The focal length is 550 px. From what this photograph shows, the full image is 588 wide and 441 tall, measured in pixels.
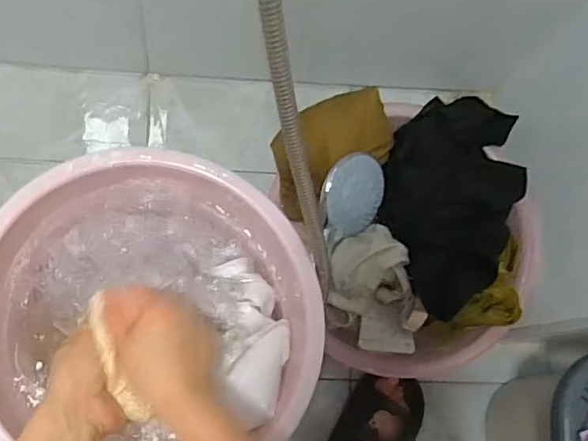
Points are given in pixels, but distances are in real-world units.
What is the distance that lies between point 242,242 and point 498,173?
13.13 inches

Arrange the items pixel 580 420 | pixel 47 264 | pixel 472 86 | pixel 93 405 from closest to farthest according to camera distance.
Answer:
pixel 93 405
pixel 47 264
pixel 580 420
pixel 472 86

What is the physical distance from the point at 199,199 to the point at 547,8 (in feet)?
1.602

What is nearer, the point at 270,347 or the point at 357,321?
the point at 270,347

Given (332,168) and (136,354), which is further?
(332,168)

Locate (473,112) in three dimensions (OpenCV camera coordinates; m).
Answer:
(0.217, -0.124, 0.751)

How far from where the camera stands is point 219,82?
844mm

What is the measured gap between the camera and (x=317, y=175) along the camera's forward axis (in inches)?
26.81

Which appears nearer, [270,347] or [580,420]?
[270,347]

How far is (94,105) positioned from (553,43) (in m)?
0.603

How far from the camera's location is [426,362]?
700 mm

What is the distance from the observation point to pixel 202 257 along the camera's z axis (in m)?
0.532

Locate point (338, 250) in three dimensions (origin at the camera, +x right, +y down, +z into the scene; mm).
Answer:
(53, 41, 697)

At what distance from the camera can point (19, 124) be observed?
30.90 inches

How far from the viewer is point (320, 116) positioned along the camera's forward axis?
695 mm

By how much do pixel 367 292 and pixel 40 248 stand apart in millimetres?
368

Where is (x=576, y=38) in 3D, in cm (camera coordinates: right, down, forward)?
(32.2, -20.0, 73.6)

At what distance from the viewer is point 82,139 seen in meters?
0.830

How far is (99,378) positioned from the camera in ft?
1.288

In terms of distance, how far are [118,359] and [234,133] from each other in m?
0.509

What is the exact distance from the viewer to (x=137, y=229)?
0.529 meters

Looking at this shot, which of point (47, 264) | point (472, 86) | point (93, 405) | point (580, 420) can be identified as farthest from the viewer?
point (472, 86)

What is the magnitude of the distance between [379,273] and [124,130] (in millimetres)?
440
